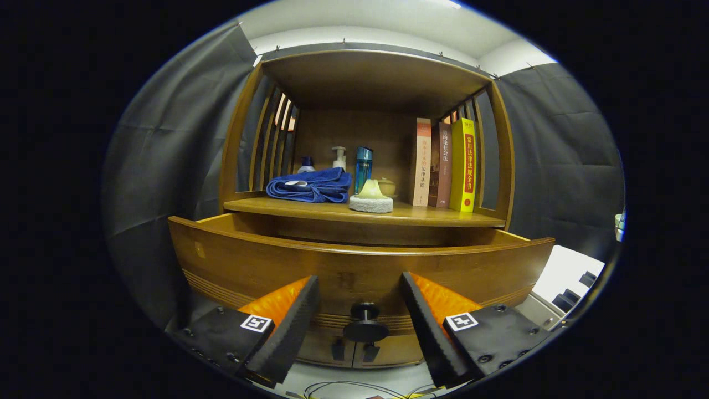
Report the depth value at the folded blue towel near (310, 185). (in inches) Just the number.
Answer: 15.0
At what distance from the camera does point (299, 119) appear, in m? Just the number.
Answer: 0.620
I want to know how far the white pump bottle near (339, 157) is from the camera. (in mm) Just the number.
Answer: 611
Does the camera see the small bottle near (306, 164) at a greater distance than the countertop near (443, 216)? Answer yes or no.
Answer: yes
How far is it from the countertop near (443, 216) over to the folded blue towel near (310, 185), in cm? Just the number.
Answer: 28.2
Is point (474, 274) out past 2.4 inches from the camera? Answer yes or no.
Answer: yes
